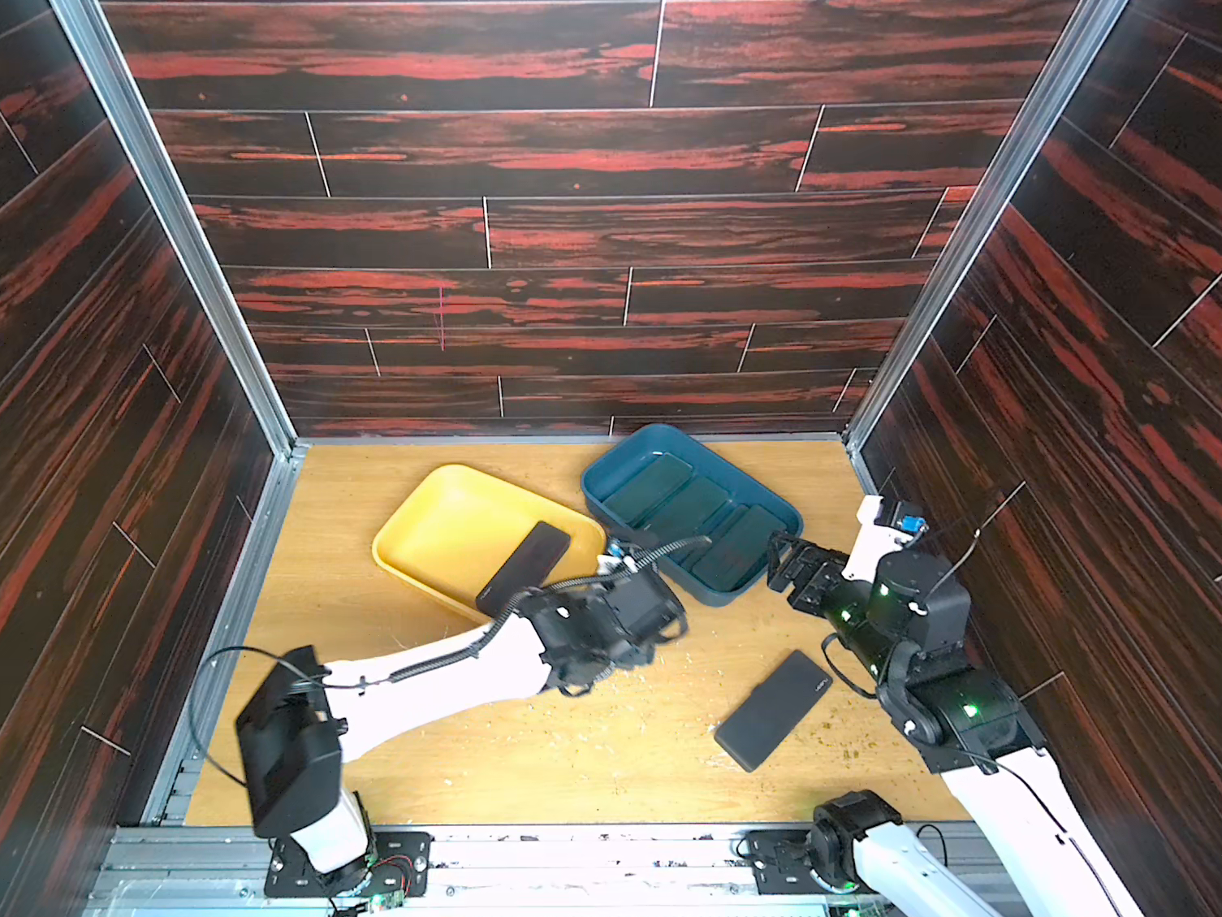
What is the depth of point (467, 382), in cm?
113.9
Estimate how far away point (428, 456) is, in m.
1.207
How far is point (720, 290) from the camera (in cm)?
98.5
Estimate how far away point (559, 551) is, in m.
1.028
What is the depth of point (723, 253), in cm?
94.9
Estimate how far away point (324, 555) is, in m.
1.064
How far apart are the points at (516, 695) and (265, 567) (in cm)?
69.4
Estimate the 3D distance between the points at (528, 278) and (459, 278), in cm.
11.2
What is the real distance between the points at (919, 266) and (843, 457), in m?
0.377
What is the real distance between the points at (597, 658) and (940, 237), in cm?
88.6
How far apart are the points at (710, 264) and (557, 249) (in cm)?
24.6
